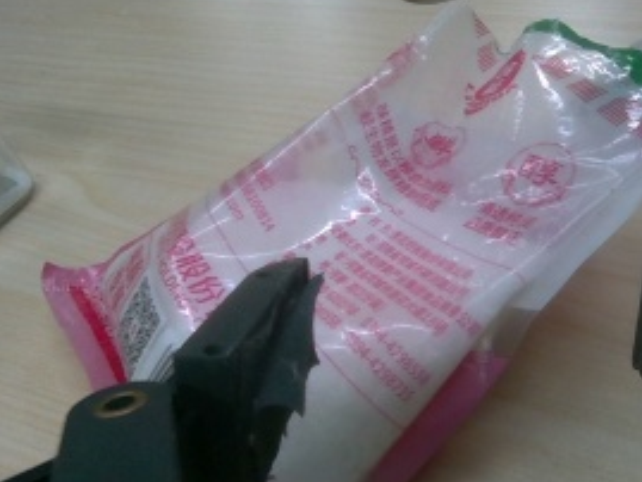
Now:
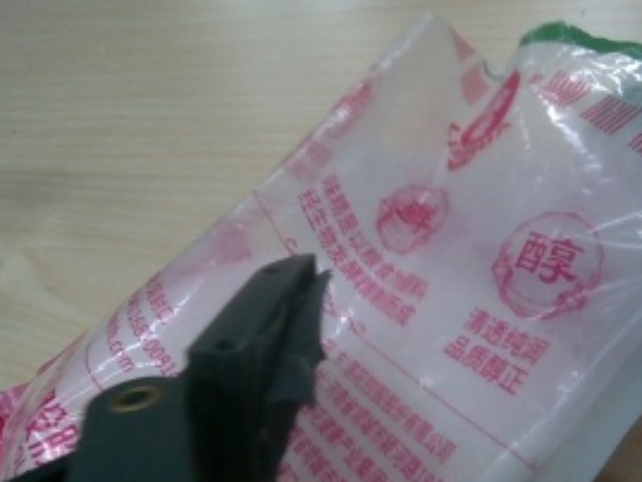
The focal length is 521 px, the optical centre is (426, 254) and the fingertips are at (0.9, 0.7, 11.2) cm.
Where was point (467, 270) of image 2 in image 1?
[479, 179]
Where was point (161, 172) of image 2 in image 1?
[193, 121]
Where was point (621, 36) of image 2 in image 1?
[599, 39]
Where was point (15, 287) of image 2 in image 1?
[63, 200]
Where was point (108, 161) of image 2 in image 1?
[142, 107]
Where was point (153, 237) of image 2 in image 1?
[192, 170]
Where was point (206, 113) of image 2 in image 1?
[231, 77]
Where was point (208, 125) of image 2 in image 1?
[234, 87]
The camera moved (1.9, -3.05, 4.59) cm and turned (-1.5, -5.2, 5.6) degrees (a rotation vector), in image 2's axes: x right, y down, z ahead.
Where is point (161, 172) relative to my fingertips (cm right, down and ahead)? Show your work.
In image 1: (193, 121)
Lens distortion: small
Corrected for the turn = (193, 121) rotated by (1.5, 5.2, -5.6) degrees = (234, 132)
Parallax in x = 234 - 161 = 73 px
Pixels from centre = 234 - 426 = -192 px
Depth = (focal length * move right - pixels from centre * move ahead) / parallax = (521 * 1.9 - (-192) * 4.59) / 73 = (989.9 - (-881.28)) / 73 = 1871.18 / 73 = 25.6 cm
Right of the camera = (x - centre x) * depth / focal length = (161 - 426) * 25.6 / 521 = -13.0 cm
Down from the camera = (y - centre y) * depth / focal length = (172 - 254) * 25.6 / 521 = -4.0 cm
Offset = (right, down, depth) - fingertips = (-13.0, -4.0, 25.6) - (0.9, 0.7, 11.2) = (-13.9, -4.7, 14.4) cm
Between the fingers? no
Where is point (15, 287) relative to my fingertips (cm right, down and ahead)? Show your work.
In image 1: (63, 200)
Lens distortion: small
Corrected for the turn = (63, 200) rotated by (1.5, 5.2, -5.6) degrees = (125, 221)
Parallax in x = 125 - 15 = 110 px
Pixels from centre = 125 - 426 = -301 px
Depth = (focal length * move right - pixels from centre * move ahead) / parallax = (521 * 1.9 - (-301) * 4.59) / 110 = (989.9 - (-1381.59)) / 110 = 2371.49 / 110 = 21.6 cm
Right of the camera ≈ -17.3 cm
Down from the camera ≈ 1.4 cm
Offset = (right, down, depth) - fingertips = (-17.3, 1.4, 21.6) - (0.9, 0.7, 11.2) = (-18.2, 0.7, 10.4) cm
Between the fingers? no
